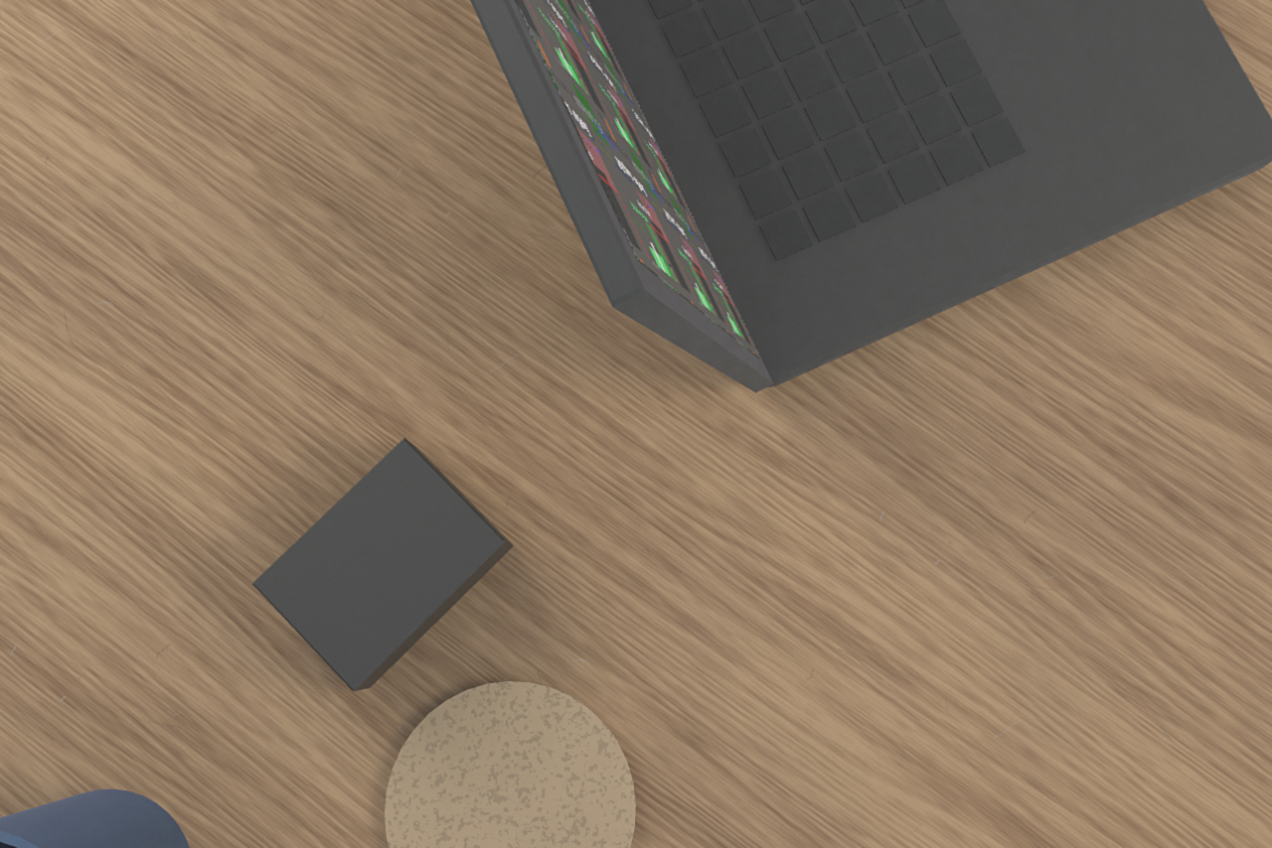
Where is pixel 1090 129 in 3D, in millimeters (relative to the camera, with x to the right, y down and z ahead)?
(184, -119, 475)

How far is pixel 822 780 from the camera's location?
1.455 ft

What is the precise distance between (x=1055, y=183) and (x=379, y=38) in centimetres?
28.7

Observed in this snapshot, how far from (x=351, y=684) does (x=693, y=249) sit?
0.198 m

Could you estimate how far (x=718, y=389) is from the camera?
470 mm

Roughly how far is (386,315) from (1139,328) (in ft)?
0.999

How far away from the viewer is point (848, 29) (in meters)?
0.482

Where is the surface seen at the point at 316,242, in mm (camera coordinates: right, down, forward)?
(-131, -74, 481)

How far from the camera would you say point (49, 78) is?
0.494m

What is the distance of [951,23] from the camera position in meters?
0.482

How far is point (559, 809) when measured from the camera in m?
0.438

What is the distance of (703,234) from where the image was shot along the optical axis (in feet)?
1.536

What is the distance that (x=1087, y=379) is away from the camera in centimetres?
46.9

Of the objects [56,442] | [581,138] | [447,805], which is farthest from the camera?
[56,442]

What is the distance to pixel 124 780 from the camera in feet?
1.461

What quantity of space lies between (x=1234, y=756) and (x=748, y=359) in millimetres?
243

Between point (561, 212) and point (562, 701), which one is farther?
point (561, 212)

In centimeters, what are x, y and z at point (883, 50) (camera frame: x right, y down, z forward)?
(10.2, -15.3, 48.0)

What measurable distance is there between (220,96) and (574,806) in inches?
12.75

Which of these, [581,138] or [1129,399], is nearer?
[581,138]

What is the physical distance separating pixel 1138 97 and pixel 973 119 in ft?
0.225

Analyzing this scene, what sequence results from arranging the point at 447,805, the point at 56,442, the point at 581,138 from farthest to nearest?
the point at 56,442 → the point at 447,805 → the point at 581,138

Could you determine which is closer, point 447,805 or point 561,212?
point 447,805
